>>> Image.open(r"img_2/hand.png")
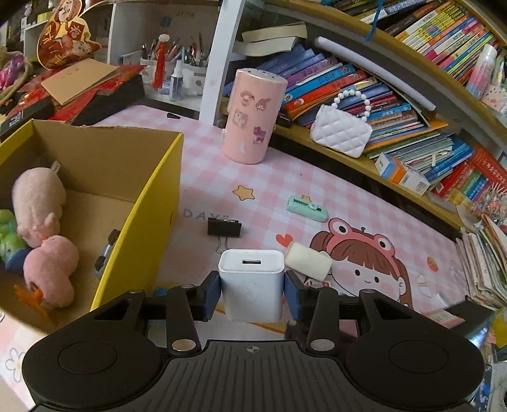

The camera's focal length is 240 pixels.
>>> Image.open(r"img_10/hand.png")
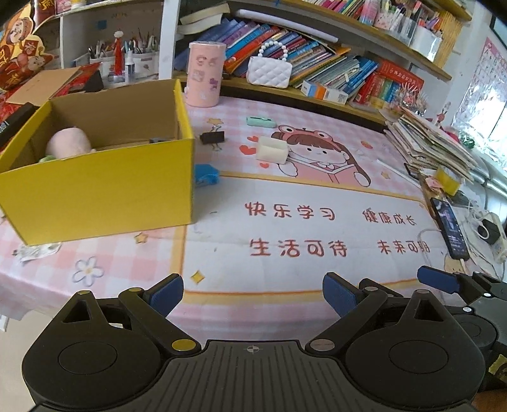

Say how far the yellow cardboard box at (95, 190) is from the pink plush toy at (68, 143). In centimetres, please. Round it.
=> They're about 14 cm apart.
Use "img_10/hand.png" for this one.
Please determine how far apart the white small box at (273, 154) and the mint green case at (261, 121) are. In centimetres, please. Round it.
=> Roughly 15 cm in a straight line.
